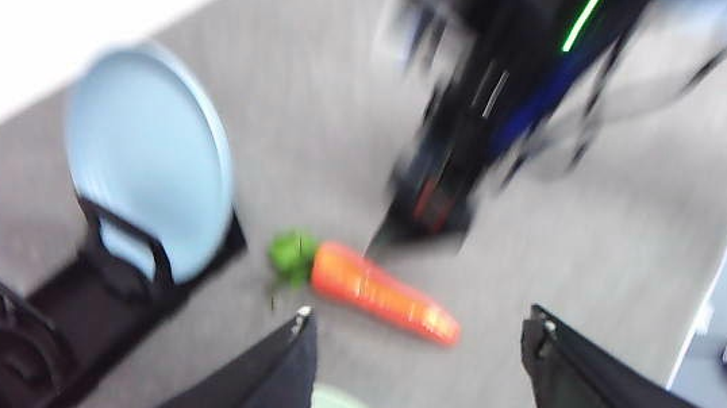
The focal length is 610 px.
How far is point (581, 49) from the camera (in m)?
0.36
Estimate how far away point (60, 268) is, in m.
0.59
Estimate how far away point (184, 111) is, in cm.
52.2
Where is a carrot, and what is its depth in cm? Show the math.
Pixel: (345, 277)
Opposite edges: (273, 242), (458, 331)
Size in the image = √((458 − 273)² + (331 − 242)²) = 205 px
True size ≈ 18.0 cm
Distance from the camera = focal length × true size ÷ size in the image = 610 × 18.0 ÷ 205 = 53.6 cm
